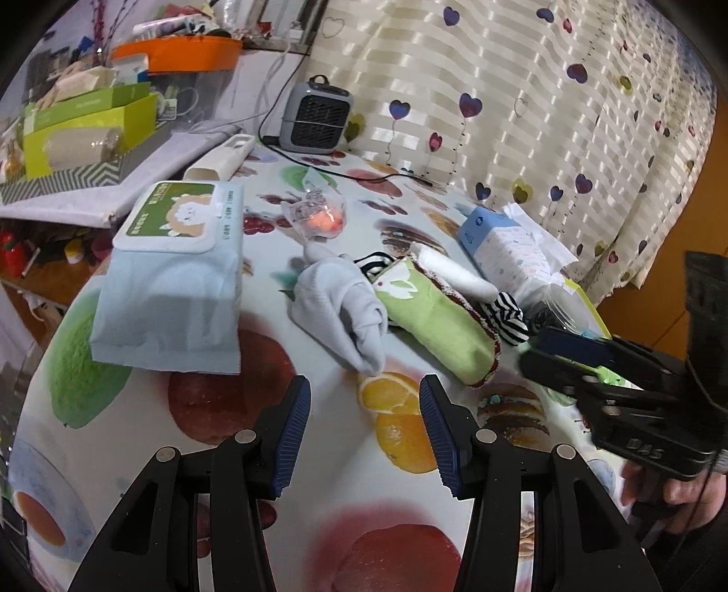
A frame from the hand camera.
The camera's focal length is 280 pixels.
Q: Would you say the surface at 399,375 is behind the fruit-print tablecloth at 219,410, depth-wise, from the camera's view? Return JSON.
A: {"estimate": true}
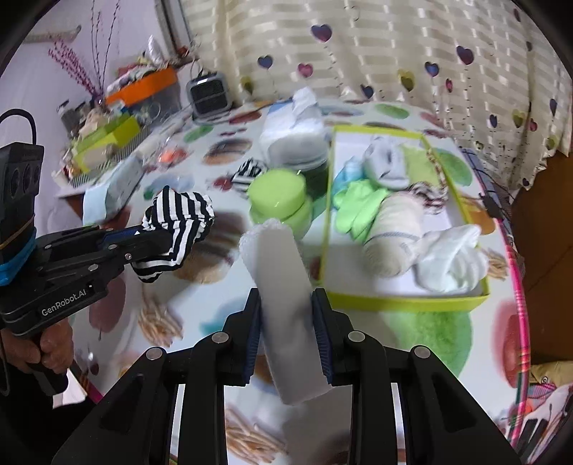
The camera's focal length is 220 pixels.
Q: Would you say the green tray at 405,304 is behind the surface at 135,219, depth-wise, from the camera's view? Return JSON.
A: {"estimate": false}
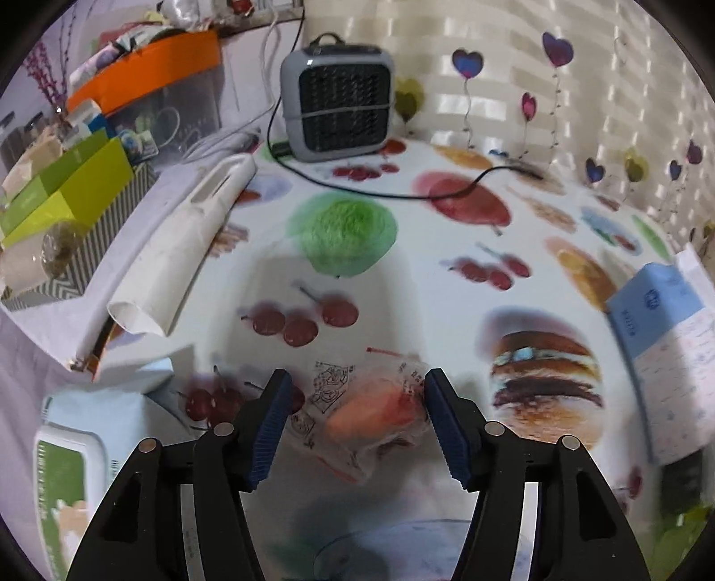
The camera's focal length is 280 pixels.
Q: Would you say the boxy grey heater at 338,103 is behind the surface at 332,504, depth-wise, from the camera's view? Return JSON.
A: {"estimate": true}
